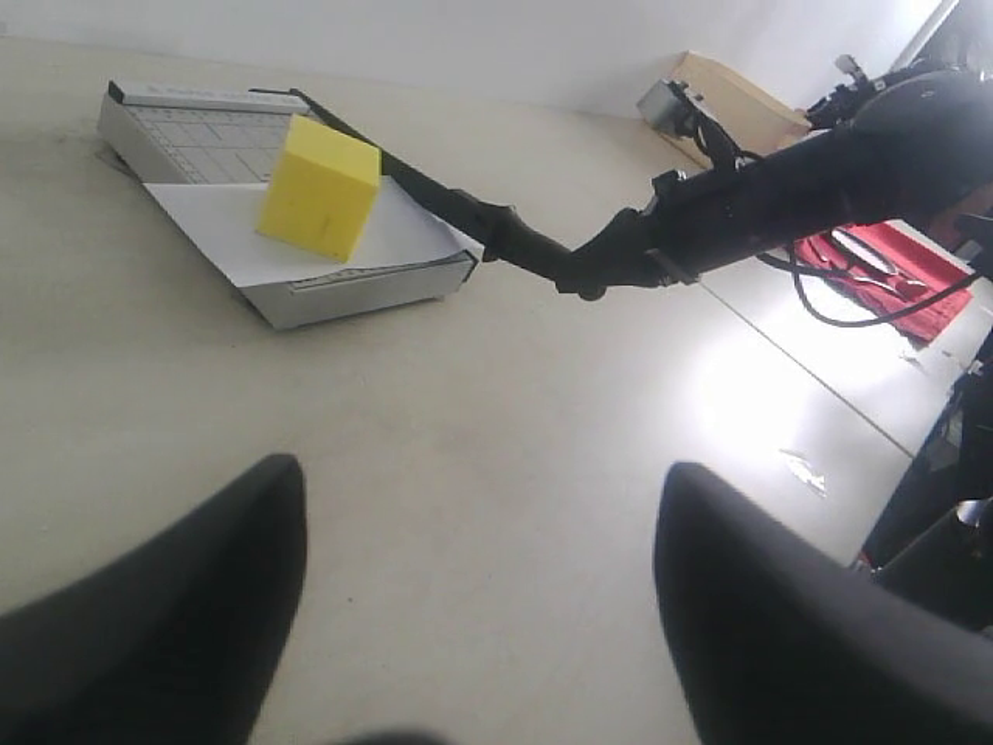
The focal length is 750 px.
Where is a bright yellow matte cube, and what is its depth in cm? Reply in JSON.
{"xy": [321, 193], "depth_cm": 46.1}
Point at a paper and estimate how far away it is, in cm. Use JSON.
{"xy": [214, 213], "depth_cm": 46.6}
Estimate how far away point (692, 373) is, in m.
0.690
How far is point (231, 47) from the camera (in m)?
0.732
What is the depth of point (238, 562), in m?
0.090
